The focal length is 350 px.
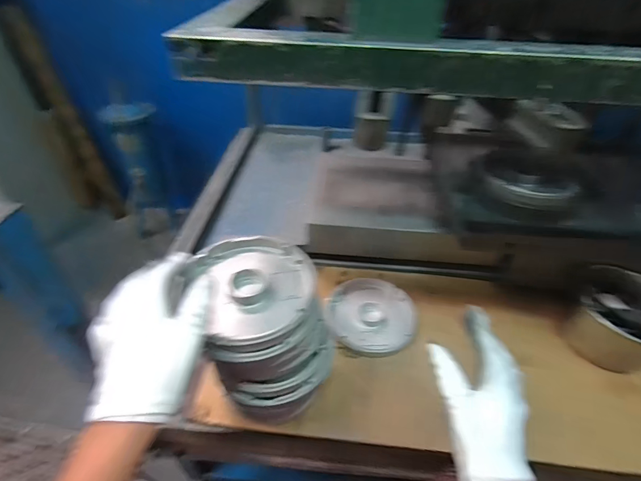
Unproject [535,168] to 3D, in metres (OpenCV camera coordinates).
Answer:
(0.346, -0.116, 0.570)

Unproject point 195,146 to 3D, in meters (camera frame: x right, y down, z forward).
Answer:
(-0.629, -0.477, 1.788)

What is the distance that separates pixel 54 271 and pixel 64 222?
0.293m

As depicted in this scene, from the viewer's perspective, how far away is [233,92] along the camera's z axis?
1.768m

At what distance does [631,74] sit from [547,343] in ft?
1.468

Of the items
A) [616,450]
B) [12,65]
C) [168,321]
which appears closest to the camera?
[168,321]

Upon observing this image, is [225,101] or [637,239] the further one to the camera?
[225,101]

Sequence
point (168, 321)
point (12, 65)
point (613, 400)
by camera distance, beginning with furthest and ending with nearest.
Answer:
1. point (12, 65)
2. point (613, 400)
3. point (168, 321)

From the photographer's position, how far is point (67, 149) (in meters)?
1.896

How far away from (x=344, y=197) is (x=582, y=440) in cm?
50.6

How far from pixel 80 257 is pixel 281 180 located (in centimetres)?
169.4

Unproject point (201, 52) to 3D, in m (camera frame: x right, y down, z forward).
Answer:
(-0.100, -0.158, 0.297)

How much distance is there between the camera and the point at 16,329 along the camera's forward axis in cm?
183.3

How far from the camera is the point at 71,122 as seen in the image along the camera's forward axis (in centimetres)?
187.6

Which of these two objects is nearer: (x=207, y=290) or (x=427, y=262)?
(x=207, y=290)

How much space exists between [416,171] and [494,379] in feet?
1.627

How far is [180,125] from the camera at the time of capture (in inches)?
66.08

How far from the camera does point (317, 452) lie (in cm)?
65.9

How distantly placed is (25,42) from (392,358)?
6.849ft

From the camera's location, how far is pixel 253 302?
36.7 centimetres

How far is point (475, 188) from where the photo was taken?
0.536 m

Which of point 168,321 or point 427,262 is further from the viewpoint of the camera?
point 427,262

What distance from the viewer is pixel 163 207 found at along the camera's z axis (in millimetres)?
1818
